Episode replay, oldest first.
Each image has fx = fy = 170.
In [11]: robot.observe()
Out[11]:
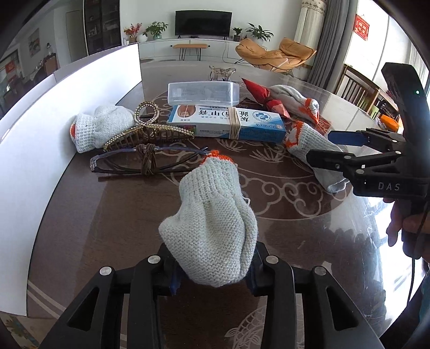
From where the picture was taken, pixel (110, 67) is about 7.4in away.
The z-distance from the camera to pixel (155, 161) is 6.4in.
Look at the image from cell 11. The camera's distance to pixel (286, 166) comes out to 7.5in.
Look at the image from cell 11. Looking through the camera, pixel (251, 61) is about 55.8in away.
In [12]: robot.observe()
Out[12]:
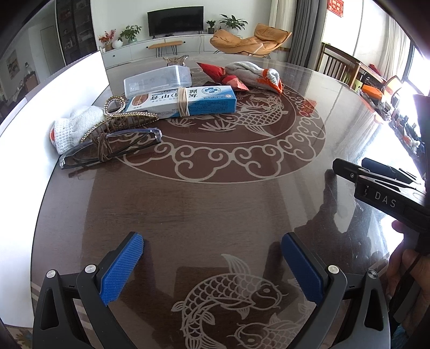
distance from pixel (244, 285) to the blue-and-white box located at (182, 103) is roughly 8.0in
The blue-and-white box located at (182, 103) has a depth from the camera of 7.3in.
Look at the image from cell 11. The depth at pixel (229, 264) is 2.8in.
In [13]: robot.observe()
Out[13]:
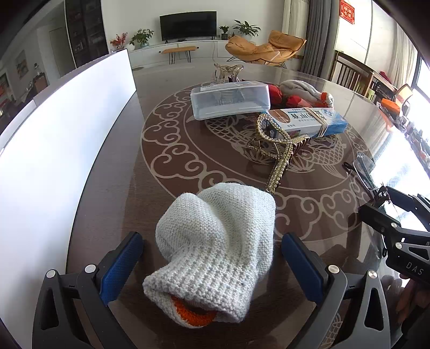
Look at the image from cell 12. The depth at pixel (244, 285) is 4.1in.
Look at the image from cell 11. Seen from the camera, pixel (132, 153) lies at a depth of 7.2in.
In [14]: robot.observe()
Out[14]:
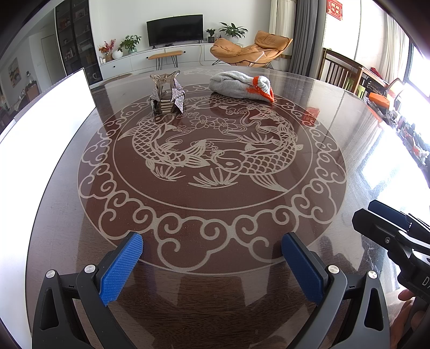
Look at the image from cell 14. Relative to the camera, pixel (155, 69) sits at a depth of 80.9in.
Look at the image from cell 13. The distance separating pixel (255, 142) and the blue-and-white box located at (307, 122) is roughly 3.0in.
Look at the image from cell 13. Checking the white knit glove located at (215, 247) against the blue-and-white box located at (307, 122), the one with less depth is the white knit glove.
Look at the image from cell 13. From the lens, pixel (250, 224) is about 3.1in away.
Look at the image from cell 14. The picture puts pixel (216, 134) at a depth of 7.2in.
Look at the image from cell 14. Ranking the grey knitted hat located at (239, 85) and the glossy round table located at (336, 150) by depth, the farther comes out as the grey knitted hat.
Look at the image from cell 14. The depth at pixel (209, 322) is 3.1in.
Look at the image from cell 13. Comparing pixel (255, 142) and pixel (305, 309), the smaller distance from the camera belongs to pixel (305, 309).
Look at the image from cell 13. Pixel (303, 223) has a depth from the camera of 4.8in.
